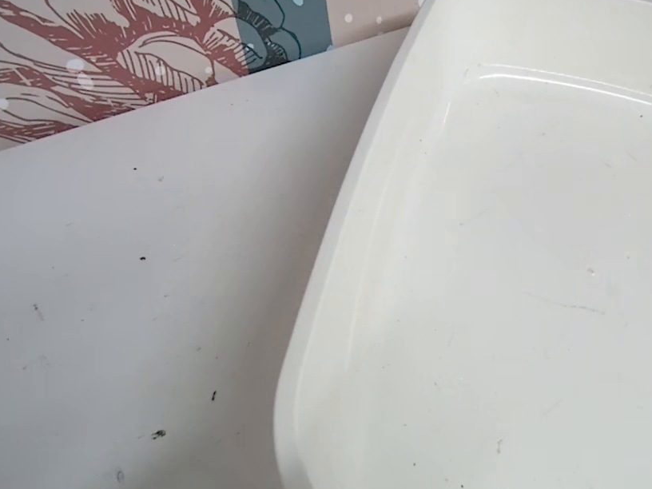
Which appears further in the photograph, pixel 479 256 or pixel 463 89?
pixel 463 89

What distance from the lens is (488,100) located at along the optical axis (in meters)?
0.472

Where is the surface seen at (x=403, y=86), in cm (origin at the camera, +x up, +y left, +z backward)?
(9.9, -5.5, -36.3)

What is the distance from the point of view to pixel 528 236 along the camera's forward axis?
0.374 meters

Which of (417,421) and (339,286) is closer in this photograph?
(339,286)

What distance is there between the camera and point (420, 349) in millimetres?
323

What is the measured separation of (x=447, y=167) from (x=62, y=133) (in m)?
0.294

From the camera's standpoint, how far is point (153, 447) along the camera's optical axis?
0.314 metres

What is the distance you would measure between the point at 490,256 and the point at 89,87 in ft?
1.093

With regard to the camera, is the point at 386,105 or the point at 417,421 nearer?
the point at 417,421

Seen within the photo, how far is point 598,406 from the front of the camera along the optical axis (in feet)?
0.937

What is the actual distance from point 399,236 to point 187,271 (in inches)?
5.46

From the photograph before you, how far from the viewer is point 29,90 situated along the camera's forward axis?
46.4cm

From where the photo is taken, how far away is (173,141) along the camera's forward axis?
0.466 meters

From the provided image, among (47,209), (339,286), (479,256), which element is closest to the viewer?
(339,286)

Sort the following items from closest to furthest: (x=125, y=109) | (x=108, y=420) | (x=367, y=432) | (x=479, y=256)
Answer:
(x=367, y=432) < (x=108, y=420) < (x=479, y=256) < (x=125, y=109)

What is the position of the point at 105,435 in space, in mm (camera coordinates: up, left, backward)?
(-94, 109, -322)

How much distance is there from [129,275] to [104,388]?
7.4 centimetres

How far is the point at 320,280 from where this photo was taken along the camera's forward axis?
255 mm

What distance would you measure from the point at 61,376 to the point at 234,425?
101 millimetres

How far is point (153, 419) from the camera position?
324 mm

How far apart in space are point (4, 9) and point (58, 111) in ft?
0.242

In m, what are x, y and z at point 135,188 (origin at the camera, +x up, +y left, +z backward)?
(0.037, 0.127, -0.434)
